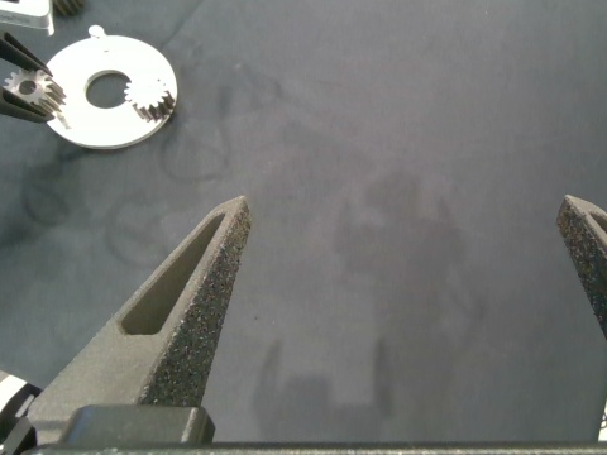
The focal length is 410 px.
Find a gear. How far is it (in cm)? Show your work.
Pixel: (33, 86)
Edges: (28, 103), (45, 73)
Apparent span = sqrt((45 - 28)^2 + (103 - 73)^2) = 34 px
True span ≈ 3.3 cm
Distance = focal length * true span / apparent span = 410 * 3.3 / 34 = 39.8 cm
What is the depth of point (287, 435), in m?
0.380
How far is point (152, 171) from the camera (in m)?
0.434
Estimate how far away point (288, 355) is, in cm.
40.1
